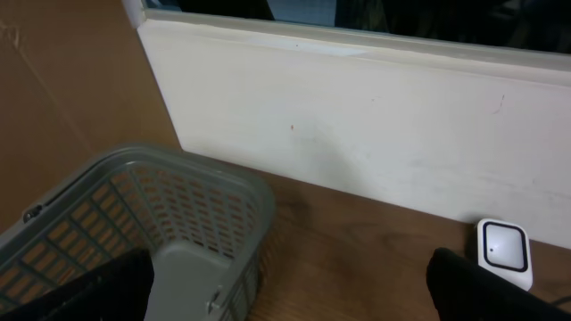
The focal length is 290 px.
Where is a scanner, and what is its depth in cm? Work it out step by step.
Pixel: (504, 250)
Opposite edges: (477, 257), (530, 252)
Size in pixels = sqrt((530 - 477)**2 + (257 - 252)**2) = 53 px
Actual size ~ 9.4 cm
Distance = focal length * actual size / size in pixels = 290 * 9.4 / 53 = 51.4 cm
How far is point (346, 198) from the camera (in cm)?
72.9
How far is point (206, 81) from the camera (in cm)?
65.4
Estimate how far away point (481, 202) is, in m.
0.615
